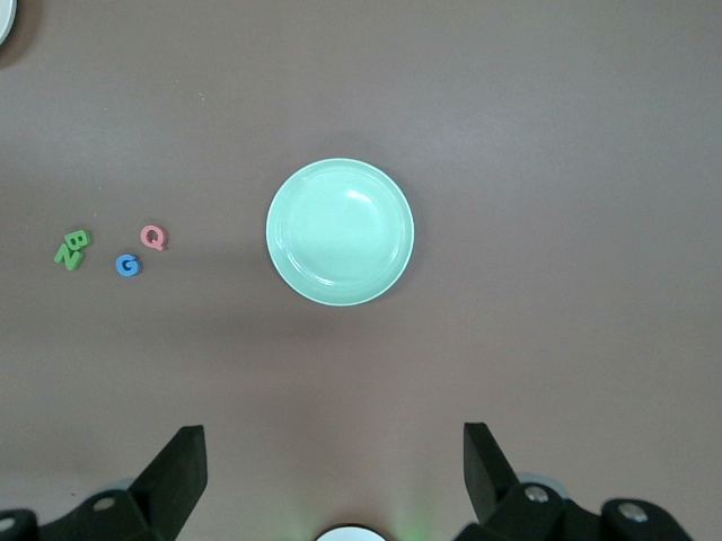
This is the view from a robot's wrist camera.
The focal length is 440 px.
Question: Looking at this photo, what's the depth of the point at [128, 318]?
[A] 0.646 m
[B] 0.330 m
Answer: [A] 0.646 m

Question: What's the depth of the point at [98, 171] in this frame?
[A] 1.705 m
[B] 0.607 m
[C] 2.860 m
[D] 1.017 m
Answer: [B] 0.607 m

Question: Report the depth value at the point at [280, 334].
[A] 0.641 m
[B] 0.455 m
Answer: [A] 0.641 m

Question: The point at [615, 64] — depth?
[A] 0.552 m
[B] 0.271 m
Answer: [A] 0.552 m

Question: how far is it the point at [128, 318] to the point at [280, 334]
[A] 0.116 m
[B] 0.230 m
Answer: [B] 0.230 m

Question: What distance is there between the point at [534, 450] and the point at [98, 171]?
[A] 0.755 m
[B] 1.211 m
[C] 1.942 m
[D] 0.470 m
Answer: [A] 0.755 m

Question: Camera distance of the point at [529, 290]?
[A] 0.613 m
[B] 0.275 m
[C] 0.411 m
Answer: [A] 0.613 m

